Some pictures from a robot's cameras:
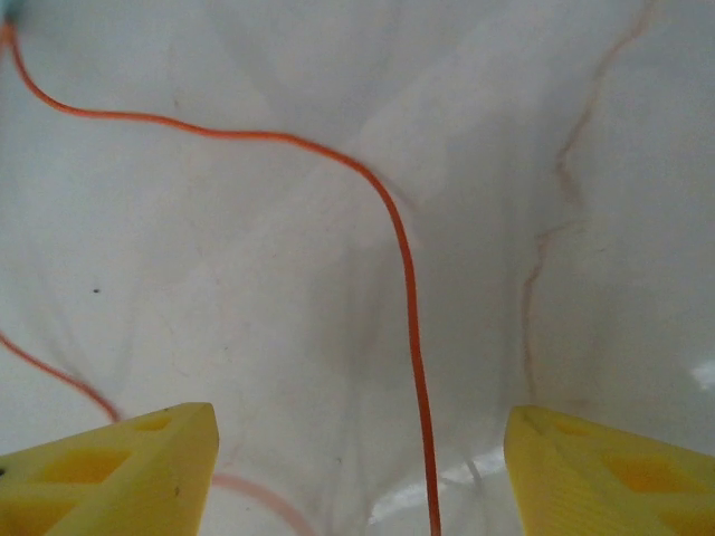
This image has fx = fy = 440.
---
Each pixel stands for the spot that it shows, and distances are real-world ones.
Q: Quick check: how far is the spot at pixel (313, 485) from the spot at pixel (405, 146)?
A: approximately 9.2 centimeters
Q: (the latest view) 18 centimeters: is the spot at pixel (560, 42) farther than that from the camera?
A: nope
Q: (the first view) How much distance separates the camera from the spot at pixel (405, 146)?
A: approximately 9.3 centimeters
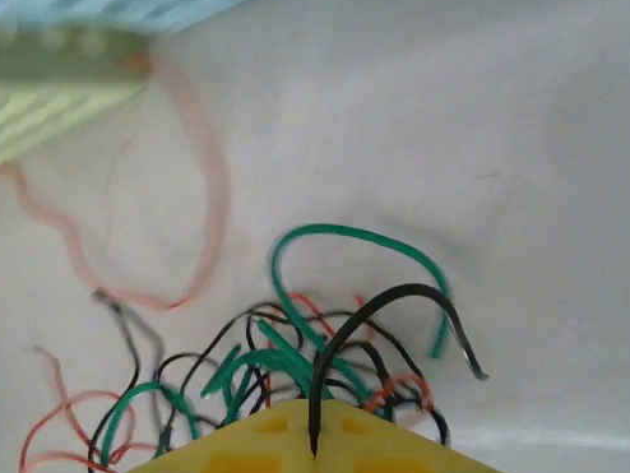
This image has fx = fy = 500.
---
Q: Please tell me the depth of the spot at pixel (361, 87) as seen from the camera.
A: approximately 14.9 centimeters
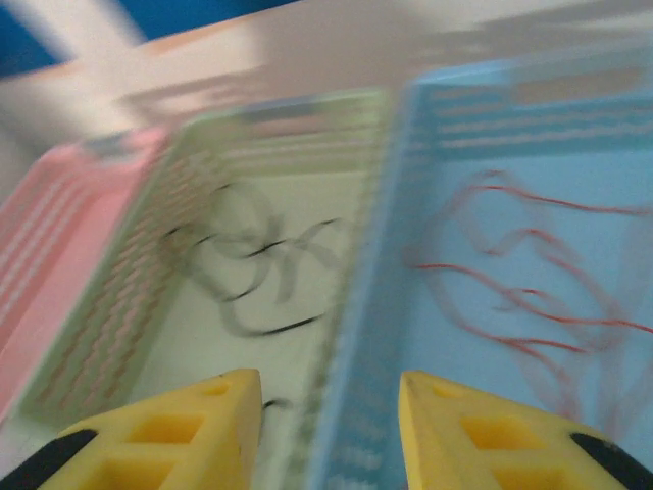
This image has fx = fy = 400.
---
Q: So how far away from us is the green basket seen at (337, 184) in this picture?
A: approximately 37.3 centimeters
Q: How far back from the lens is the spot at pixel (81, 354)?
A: approximately 29.5 centimeters
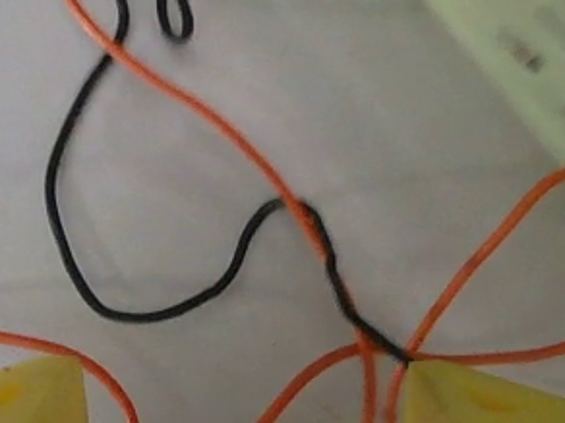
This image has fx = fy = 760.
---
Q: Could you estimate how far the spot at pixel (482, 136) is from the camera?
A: approximately 13.5 centimeters
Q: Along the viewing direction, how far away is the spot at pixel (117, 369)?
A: approximately 13.0 centimeters
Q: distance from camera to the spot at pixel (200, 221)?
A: approximately 13.1 centimeters
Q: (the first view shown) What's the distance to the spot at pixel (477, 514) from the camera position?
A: approximately 10.6 centimeters
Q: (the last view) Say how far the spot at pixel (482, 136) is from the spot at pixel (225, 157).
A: approximately 4.5 centimeters
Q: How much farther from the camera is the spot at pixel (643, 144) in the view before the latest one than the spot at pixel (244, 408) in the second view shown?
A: 7.1 centimeters
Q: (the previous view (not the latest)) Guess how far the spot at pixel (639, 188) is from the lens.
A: approximately 26.1 centimeters
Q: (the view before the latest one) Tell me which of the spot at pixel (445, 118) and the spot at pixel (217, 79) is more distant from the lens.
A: the spot at pixel (217, 79)
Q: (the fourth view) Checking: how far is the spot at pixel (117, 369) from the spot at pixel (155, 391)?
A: approximately 0.7 centimeters
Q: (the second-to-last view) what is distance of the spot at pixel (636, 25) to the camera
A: approximately 27.1 centimeters
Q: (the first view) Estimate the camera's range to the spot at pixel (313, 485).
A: approximately 12.0 centimeters
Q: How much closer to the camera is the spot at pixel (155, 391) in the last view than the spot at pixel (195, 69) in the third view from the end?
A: 4.6 centimeters
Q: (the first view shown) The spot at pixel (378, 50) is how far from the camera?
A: approximately 9.1 centimeters
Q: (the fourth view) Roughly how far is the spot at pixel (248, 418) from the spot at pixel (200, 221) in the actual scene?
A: approximately 3.4 centimeters
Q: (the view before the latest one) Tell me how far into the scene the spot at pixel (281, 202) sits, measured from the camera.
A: approximately 38.8 centimeters
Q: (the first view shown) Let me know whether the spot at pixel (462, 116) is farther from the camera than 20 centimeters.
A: nope
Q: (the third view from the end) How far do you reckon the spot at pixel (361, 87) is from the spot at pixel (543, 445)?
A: approximately 11.8 centimeters
